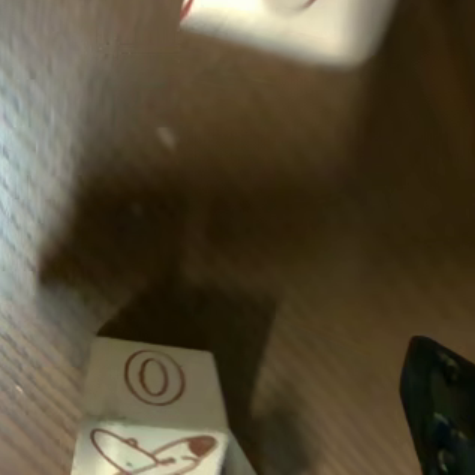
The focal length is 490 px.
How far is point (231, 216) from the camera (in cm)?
11.7
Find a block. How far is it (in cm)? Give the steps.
Position in the image: (155, 432)
Edges: (83, 405), (227, 424)
Apparent size = √((227 − 83)² + (424 − 405)²) = 145 px
True size ≈ 3.0 cm
Depth = focal length × true size ÷ apparent size = 490 × 3.0 ÷ 145 = 10.1 cm
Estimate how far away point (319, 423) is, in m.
0.136
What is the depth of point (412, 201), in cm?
11.9
